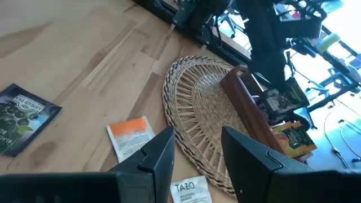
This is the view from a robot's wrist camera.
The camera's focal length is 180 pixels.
Q: fingers to the dark tea sachet at (280, 101) how far
A: Approx. 34.4 cm
